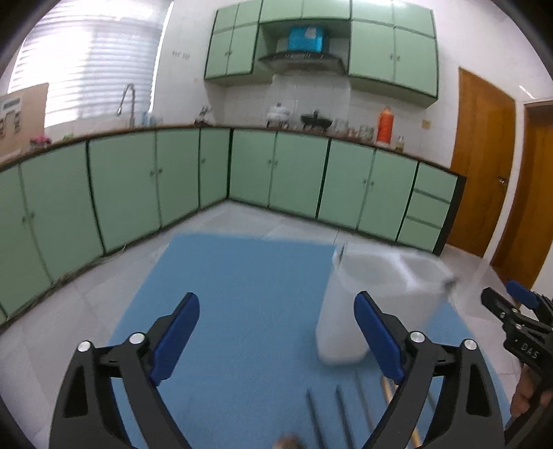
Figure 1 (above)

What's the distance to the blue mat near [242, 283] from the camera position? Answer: ~33.0 centimeters.
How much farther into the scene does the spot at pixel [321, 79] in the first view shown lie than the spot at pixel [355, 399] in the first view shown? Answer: ~157.8 centimeters.
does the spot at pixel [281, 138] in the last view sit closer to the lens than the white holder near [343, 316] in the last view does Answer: No.
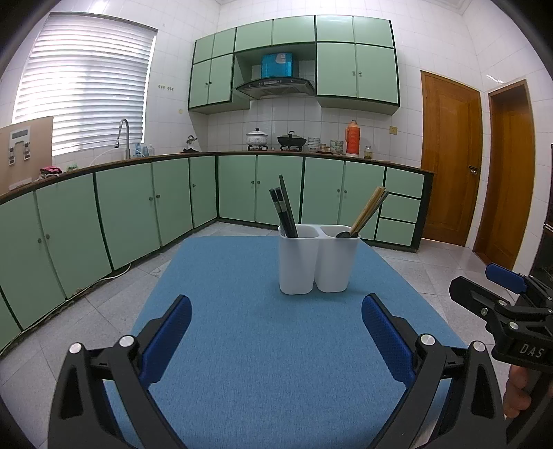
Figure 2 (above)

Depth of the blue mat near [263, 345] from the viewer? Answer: ~28.4 centimeters.
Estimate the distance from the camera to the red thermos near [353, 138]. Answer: ~163.9 centimeters.
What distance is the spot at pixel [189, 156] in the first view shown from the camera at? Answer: ~147.4 centimeters.
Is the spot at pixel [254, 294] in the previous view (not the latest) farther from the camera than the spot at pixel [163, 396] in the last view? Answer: Yes.
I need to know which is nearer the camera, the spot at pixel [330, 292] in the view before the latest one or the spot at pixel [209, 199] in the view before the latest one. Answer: The spot at pixel [330, 292] in the view before the latest one.
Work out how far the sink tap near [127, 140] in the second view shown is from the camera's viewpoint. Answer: ~137.7 centimeters.
